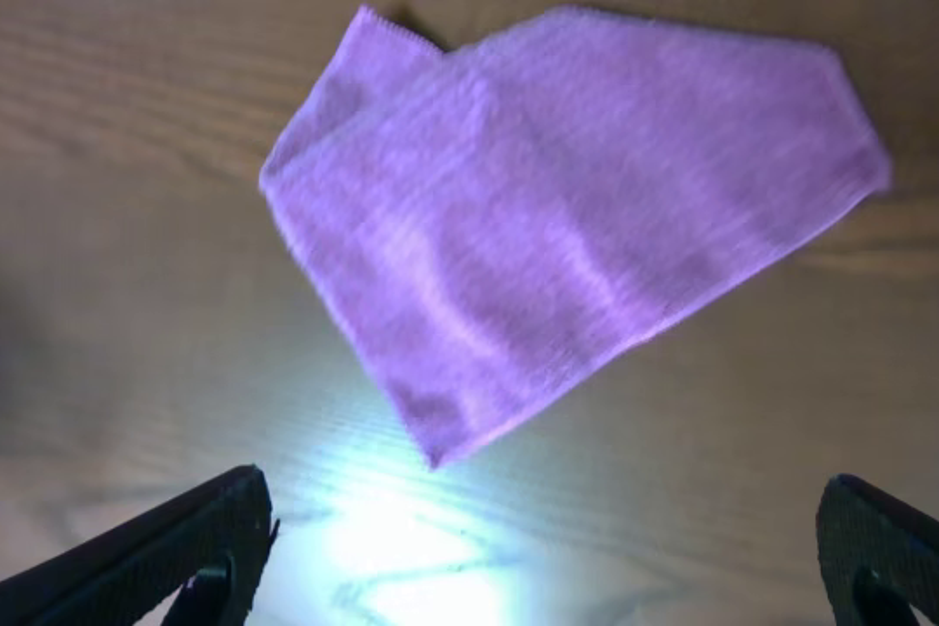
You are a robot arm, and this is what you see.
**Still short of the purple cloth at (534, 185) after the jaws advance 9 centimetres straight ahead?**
yes

